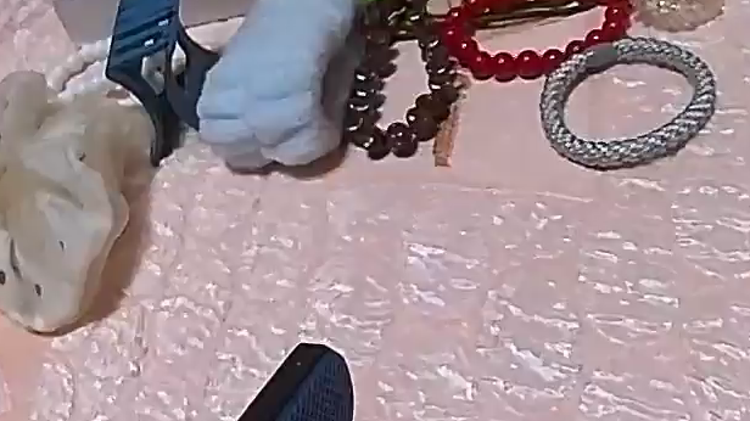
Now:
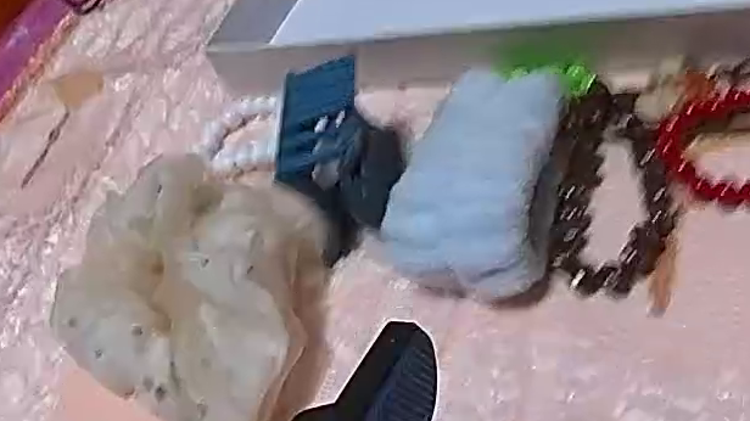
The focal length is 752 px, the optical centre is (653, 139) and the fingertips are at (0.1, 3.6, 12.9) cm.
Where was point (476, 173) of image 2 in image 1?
[278, 48]
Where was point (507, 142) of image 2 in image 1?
[306, 24]
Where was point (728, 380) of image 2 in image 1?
[504, 210]
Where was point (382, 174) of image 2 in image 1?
[202, 77]
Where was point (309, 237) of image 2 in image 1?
[137, 142]
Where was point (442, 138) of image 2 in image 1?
[252, 29]
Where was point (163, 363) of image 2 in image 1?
[4, 251]
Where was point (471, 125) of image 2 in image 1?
[277, 17]
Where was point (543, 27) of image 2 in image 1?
out of view
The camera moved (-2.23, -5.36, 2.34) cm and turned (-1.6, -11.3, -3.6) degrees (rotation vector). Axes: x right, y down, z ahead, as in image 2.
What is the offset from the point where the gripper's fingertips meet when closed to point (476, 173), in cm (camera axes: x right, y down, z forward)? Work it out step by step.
In image 1: (278, 48)
Lens distortion: too large to triangulate
Depth ≈ 22.3 cm
Right of the camera = (x - centre x) × depth / focal length = (476 - 653) × 22.3 / 752 = -5.2 cm
Down from the camera = (y - centre y) × depth / focal length = (173 - 139) × 22.3 / 752 = 1.0 cm
From the fingertips = (right, down, depth) - fingertips = (-5.2, 1.0, 22.3) - (0.1, 3.6, 12.9) = (-5.3, -2.6, 9.4) cm
Between the fingers? no
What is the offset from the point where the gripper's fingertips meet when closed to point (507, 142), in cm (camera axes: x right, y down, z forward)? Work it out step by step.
In image 1: (306, 24)
Lens distortion: too large to triangulate
Depth ≈ 23.2 cm
Right of the camera = (x - centre x) × depth / focal length = (507 - 653) × 23.2 / 752 = -4.5 cm
Down from the camera = (y - centre y) × depth / focal length = (142 - 139) × 23.2 / 752 = 0.1 cm
From the fingertips = (right, down, depth) - fingertips = (-4.5, 0.1, 23.2) - (0.1, 3.6, 12.9) = (-4.6, -3.5, 10.3) cm
Between the fingers? no
